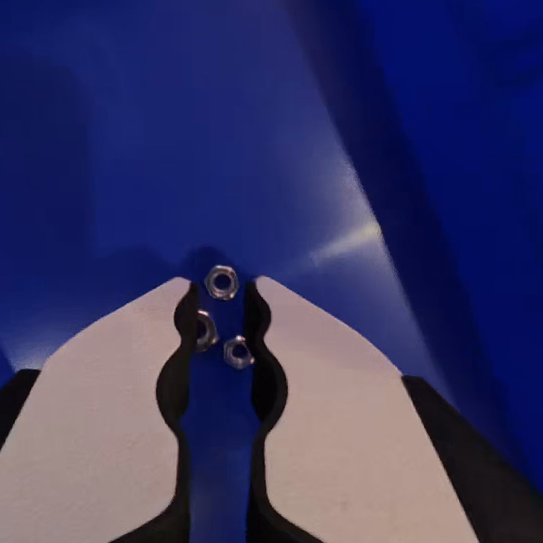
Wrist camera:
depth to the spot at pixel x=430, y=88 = 14 cm
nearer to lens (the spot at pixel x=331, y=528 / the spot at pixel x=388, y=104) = the spot at pixel x=331, y=528
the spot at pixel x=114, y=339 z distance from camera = 10 cm
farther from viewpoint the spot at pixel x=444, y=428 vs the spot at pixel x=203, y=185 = the spot at pixel x=203, y=185
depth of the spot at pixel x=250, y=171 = 17 cm
